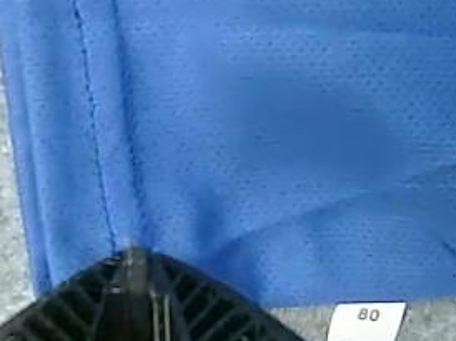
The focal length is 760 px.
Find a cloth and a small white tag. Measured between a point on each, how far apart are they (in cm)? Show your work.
Cloth: pixel (363, 24), depth ≈ 13.9 cm
Small white tag: pixel (368, 326), depth ≈ 16.0 cm
Offset across the image ≈ 6.1 cm
Depth offset = 16.0 − 13.9 = 2.1 cm
Total distance = √(offset across the image² + depth offset²) = √(6.1² + 2.1²) = 6.5 cm
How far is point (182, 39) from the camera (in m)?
0.140
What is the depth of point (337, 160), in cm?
14.4
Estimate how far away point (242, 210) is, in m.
0.147
